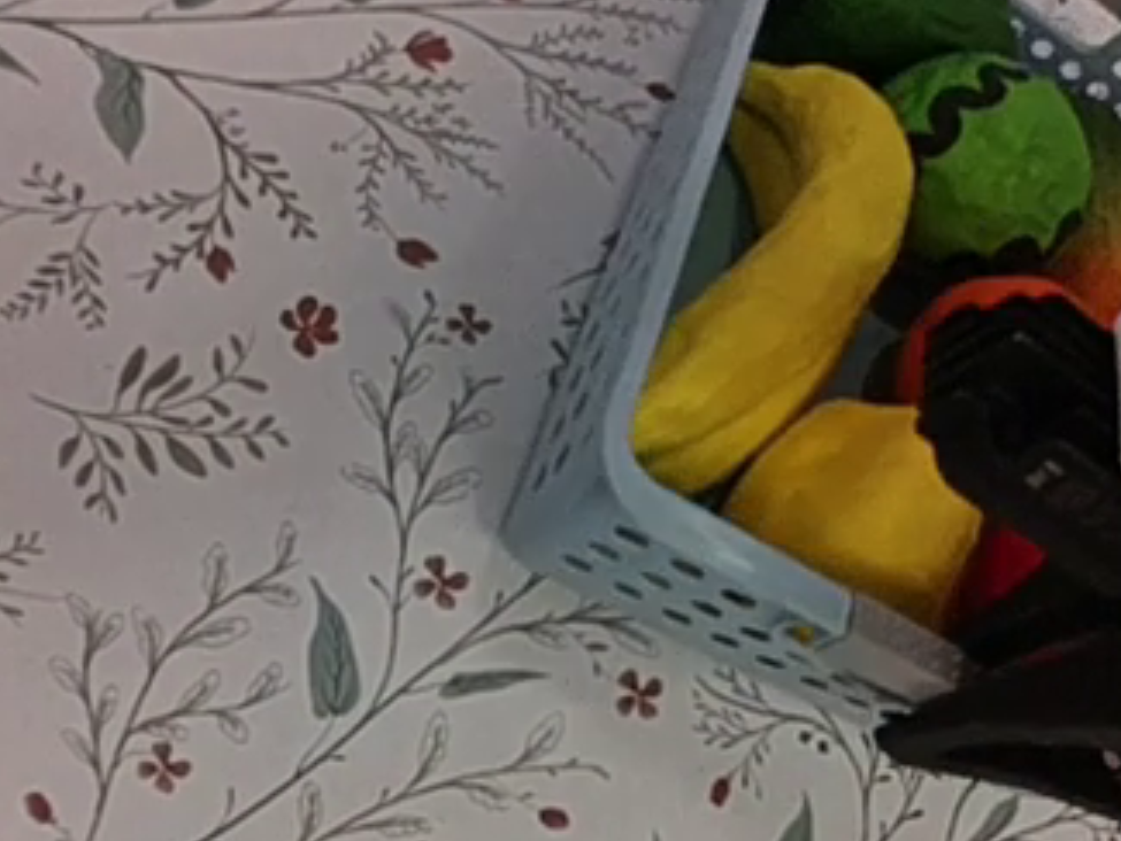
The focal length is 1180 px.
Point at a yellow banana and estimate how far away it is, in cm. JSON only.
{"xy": [819, 146], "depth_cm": 31.2}
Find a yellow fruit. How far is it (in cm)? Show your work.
Location: (850, 494)
Edge pixels: (777, 440), (972, 550)
Apparent size = √((972 - 777)² + (550 - 440)²) = 224 px
True size ≈ 5.7 cm
Depth = focal length · true size / apparent size = 1180 · 5.7 / 224 = 30.0 cm
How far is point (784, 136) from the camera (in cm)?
32.5
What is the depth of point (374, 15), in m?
0.341
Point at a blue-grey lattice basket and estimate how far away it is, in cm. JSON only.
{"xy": [594, 525], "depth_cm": 26.0}
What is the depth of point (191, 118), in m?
0.307
